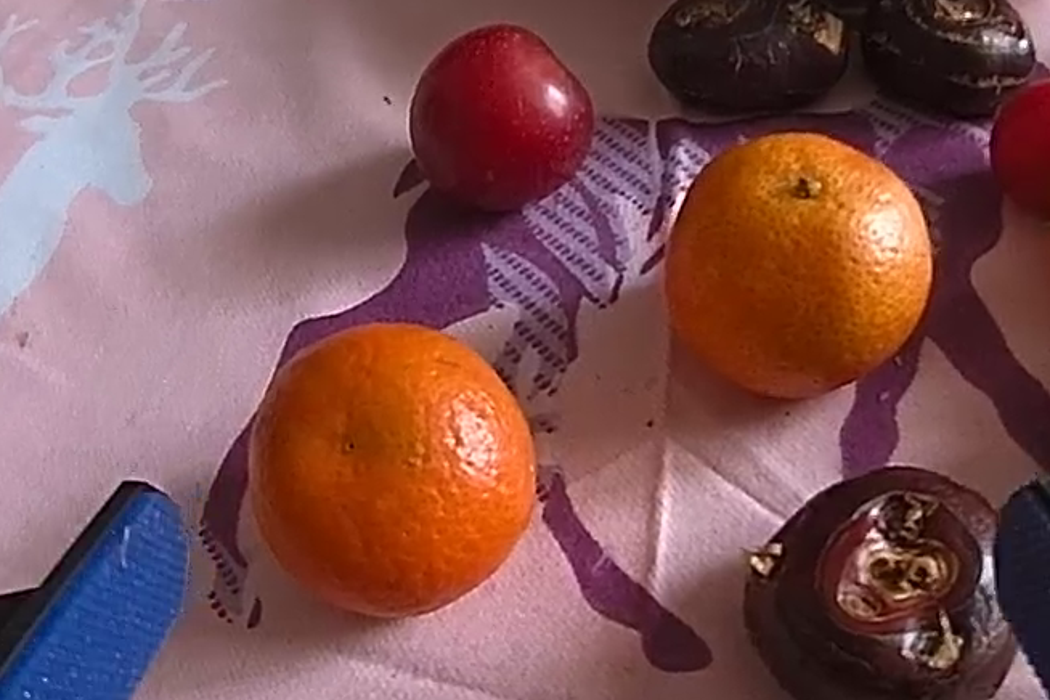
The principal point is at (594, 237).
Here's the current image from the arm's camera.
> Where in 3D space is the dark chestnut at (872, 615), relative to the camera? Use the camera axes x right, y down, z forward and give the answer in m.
(0.038, 0.054, 0.122)
